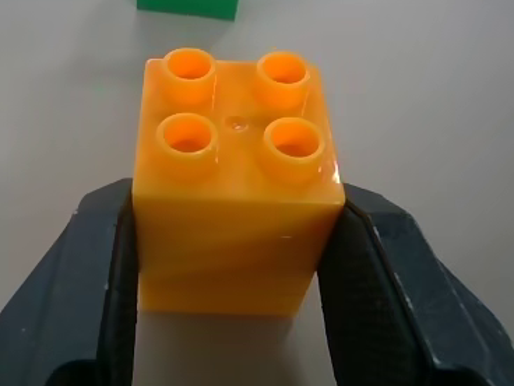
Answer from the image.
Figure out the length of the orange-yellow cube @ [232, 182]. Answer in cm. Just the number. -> 4.6
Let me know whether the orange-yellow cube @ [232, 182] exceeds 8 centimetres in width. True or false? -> false
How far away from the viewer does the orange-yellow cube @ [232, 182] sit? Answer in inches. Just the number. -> 3.3
